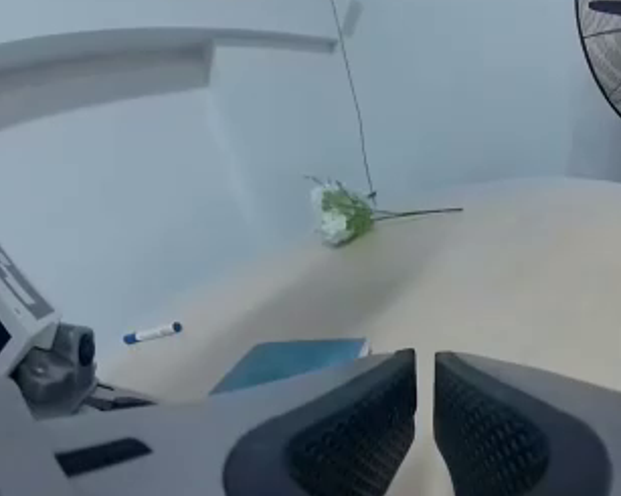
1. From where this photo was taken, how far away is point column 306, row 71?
1.345 m, roughly.
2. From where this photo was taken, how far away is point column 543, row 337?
0.191 m, roughly.
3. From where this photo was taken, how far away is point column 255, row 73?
1.180 m, roughly.
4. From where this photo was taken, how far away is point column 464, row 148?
1.322 m, roughly.
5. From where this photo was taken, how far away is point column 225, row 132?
1.197 m, roughly.
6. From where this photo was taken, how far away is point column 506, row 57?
0.982 m, roughly.
